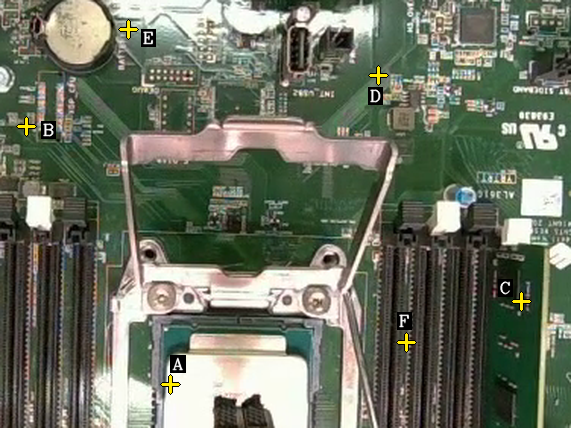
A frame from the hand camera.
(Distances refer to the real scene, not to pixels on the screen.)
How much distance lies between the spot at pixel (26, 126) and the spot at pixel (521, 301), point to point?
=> 153 mm
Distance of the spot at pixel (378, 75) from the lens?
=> 193 mm
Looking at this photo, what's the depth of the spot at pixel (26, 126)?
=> 177 mm
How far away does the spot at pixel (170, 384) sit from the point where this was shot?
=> 175 mm
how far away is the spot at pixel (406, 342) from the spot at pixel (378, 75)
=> 84 mm
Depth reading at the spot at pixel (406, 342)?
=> 192 mm
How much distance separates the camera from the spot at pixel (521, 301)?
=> 175 mm
